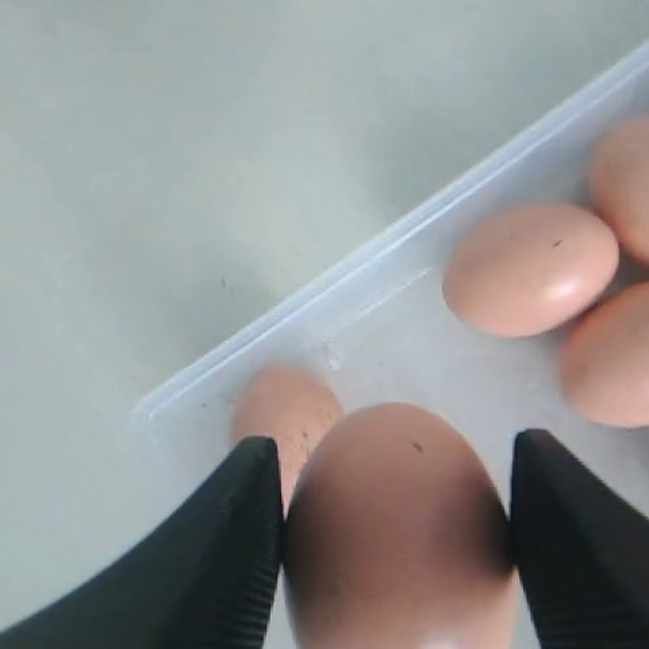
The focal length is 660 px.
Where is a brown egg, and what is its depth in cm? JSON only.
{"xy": [398, 555], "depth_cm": 10.0}
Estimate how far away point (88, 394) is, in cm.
27.8
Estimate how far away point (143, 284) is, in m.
0.276
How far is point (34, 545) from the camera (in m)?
0.277
